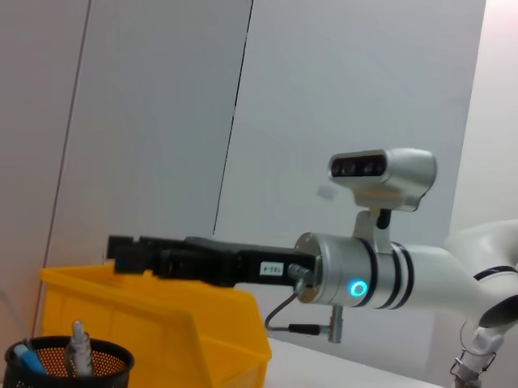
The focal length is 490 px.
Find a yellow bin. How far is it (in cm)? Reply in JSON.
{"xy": [193, 335], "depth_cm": 43.7}
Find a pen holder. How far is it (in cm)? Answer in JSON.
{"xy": [114, 361], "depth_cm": 36.8}
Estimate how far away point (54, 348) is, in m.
0.356
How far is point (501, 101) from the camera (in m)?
2.161
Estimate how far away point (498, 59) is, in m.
2.187
